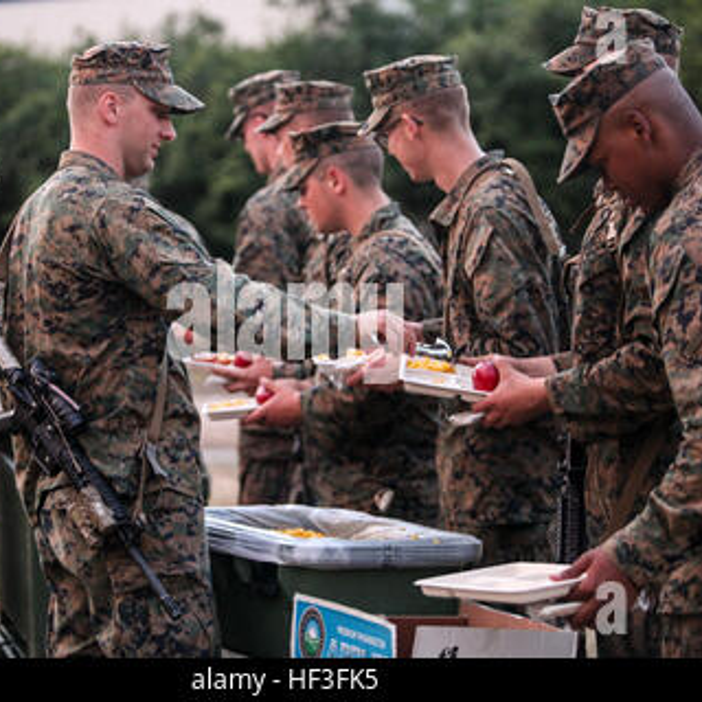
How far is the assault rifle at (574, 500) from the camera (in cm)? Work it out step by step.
Endpoints: (575, 441), (571, 562)
True size: about 37.6 cm
Size in the image = sqrt((575 - 571)^2 + (562 - 441)^2) = 121 px
Focal length: about 1410 px
Distance = focal length * true size / size in the image = 1410 * 37.6 / 121 = 438.1 cm
